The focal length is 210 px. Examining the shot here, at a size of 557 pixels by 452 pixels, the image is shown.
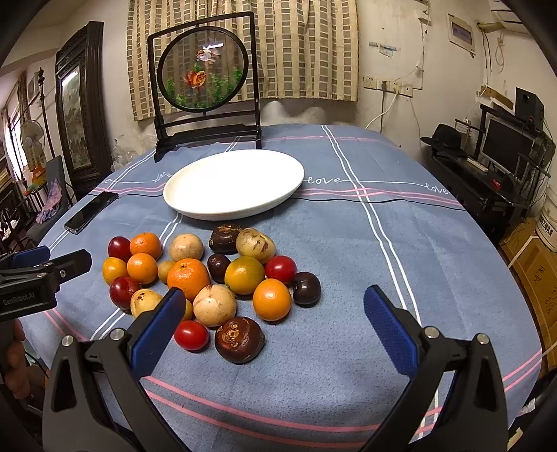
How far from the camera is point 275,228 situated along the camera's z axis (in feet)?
0.95

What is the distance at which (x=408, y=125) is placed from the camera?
1071 mm

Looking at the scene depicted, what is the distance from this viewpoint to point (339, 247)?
0.26 m

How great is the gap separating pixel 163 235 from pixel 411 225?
0.37 meters

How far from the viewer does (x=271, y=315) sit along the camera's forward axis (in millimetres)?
173

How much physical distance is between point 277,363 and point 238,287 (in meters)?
0.08

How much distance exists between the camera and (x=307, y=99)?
1.10 m

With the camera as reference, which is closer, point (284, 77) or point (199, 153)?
point (199, 153)

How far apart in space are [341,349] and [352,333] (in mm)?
19

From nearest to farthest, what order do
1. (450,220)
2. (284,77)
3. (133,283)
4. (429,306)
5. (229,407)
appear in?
1. (229,407)
2. (429,306)
3. (133,283)
4. (450,220)
5. (284,77)

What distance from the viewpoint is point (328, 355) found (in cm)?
15.1

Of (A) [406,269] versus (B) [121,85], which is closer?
(A) [406,269]

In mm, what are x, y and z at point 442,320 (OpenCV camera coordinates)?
(172, 96, 154)

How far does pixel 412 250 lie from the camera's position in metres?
0.24

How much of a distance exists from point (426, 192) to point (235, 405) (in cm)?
44.4

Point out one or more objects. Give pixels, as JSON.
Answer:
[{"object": "monitor", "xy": [504, 146]}]

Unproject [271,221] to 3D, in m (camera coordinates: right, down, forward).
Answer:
(-0.006, -0.008, 0.304)

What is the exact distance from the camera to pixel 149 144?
51.51 inches
